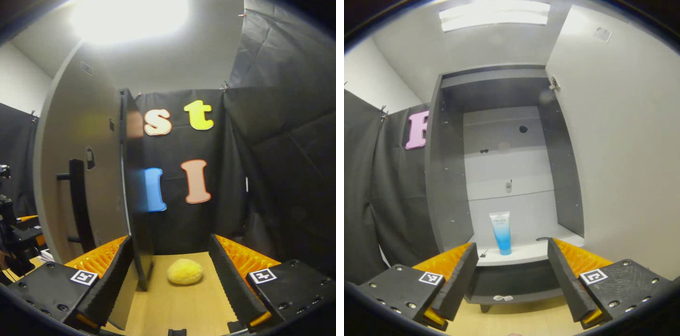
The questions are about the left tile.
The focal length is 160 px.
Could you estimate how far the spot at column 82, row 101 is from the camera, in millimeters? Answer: Approximately 239 millimeters.
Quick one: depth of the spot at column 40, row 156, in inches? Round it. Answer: About 5 inches.
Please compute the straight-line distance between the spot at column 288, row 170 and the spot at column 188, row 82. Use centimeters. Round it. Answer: About 112 centimeters apart.
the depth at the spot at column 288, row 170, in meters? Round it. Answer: 0.42 meters, roughly.
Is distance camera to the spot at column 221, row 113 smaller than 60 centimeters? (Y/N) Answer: N
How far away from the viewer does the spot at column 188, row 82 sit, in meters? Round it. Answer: It's roughly 1.12 meters from the lens.
